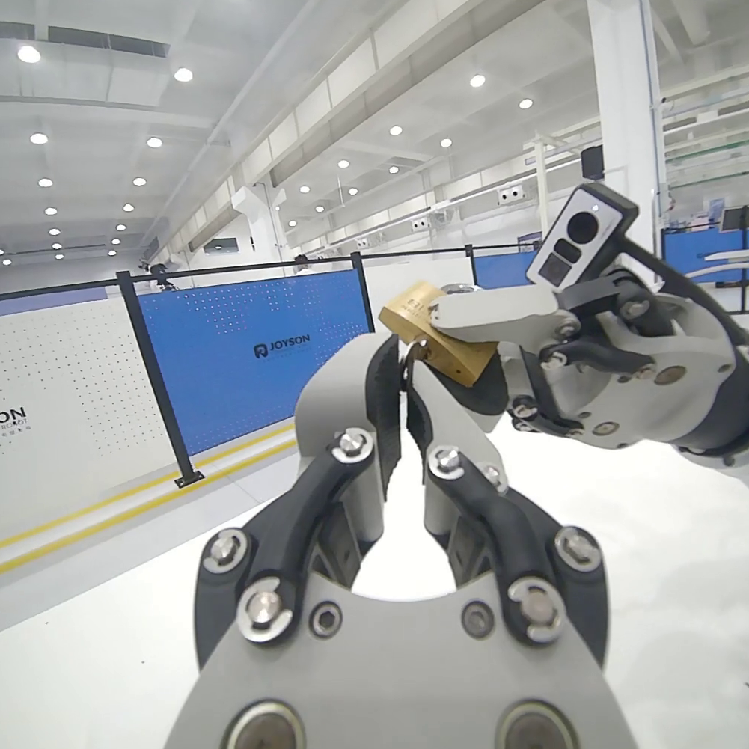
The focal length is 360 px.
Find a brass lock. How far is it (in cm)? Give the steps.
Location: (409, 314)
Edges: (399, 294), (484, 370)
Size in the image = sqrt((484 - 399)^2 + (370 - 294)^2) = 114 px
Actual size ≈ 4.7 cm
Depth = focal length * actual size / size in the image = 360 * 4.7 / 114 = 14.8 cm
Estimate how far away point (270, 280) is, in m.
2.215
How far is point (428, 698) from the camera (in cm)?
5.0
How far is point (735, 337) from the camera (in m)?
0.150
